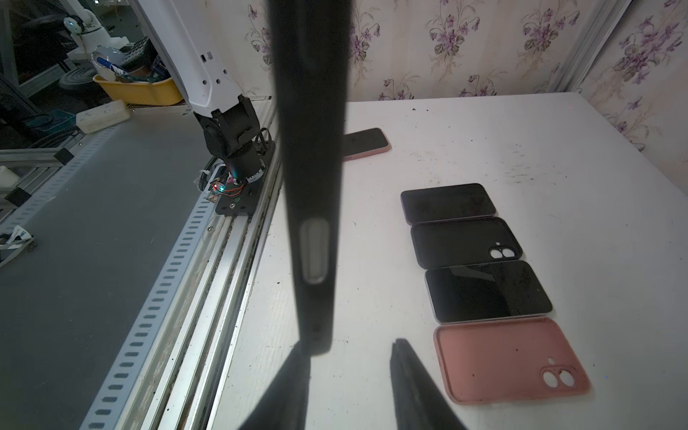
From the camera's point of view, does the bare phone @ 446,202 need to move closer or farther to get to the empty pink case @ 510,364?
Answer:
closer
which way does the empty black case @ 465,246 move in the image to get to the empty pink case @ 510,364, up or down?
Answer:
down
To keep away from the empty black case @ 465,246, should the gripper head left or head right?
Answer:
left
